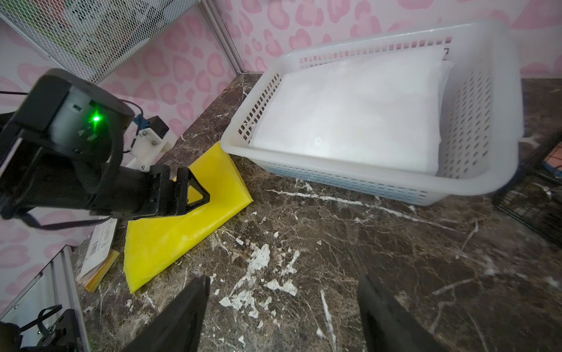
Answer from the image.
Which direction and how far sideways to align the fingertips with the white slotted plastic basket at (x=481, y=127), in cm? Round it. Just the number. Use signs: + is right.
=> 21
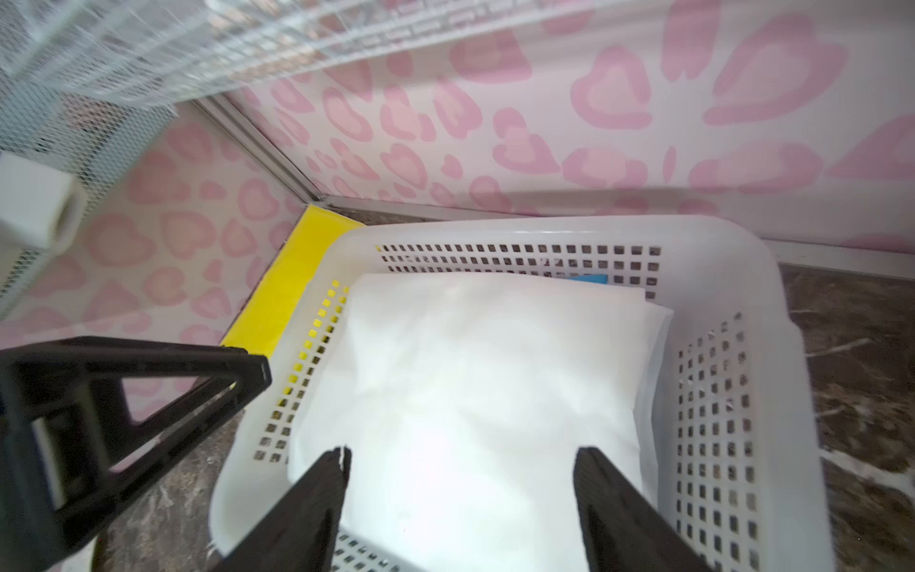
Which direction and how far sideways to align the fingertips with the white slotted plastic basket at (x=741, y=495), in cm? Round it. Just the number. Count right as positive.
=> 13
